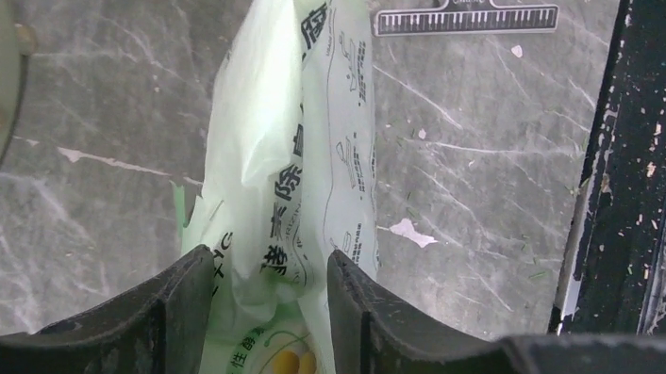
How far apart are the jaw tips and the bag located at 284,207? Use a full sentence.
The straight-line distance between the gripper tips and the bag located at 284,207 is 3.0 centimeters.
